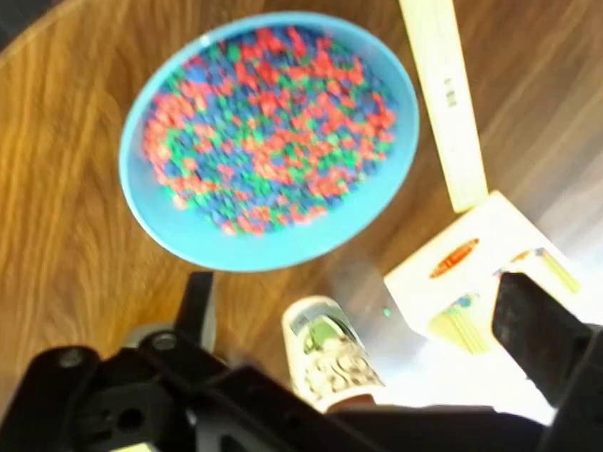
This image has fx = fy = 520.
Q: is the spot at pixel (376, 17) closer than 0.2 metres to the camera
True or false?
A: false
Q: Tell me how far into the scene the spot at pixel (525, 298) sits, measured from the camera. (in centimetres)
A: Roughly 14.7 centimetres from the viewpoint.
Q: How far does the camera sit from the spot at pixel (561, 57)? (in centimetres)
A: Roughly 40.2 centimetres.
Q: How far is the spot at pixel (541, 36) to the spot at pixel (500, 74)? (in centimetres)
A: Just about 3.5 centimetres.
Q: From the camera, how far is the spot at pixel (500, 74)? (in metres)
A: Around 0.395 metres.
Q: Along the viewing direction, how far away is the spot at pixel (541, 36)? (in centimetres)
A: It's 38.5 centimetres away.
